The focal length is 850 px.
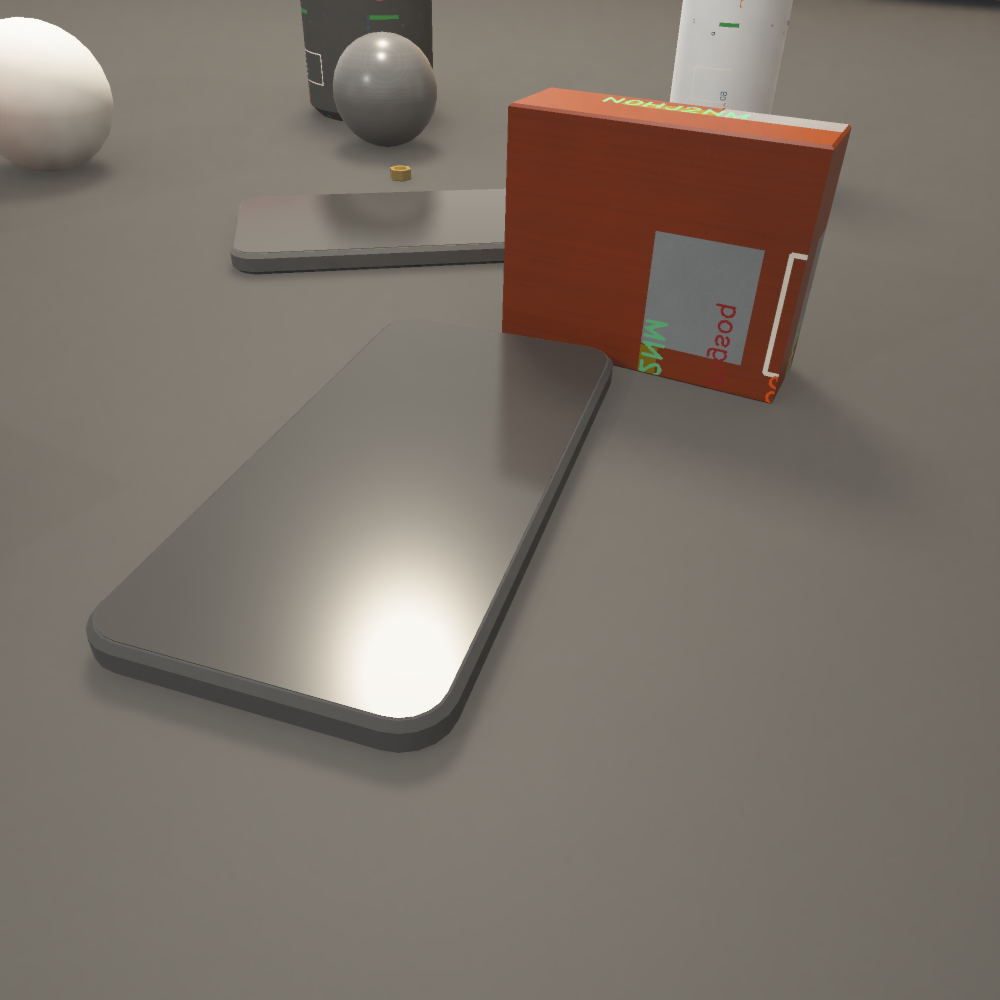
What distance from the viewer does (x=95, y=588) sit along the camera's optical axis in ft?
0.588

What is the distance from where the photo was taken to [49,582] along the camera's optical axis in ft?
0.592

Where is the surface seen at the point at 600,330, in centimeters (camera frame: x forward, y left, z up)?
(26.3, -3.1, 5.3)

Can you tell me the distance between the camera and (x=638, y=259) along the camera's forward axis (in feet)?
0.805

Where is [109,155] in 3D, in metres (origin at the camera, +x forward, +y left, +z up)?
(0.452, 0.208, 0.183)

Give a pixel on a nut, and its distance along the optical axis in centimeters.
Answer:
[400, 173], 42.4 centimeters

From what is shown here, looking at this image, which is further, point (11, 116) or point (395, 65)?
point (395, 65)

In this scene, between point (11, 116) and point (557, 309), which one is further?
point (11, 116)

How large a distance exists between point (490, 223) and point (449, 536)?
8.21 inches

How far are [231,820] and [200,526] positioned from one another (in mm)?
70

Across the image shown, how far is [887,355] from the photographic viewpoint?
10.99 inches

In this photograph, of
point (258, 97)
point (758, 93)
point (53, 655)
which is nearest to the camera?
point (53, 655)

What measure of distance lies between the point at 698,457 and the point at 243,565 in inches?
4.74

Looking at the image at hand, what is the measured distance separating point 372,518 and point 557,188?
0.119 metres

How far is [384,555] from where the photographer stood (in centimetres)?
17.7

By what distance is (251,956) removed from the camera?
0.119 metres

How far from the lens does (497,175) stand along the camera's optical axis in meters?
0.439

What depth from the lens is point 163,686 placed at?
0.156 meters

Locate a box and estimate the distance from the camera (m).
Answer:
(666,233), 0.238 m
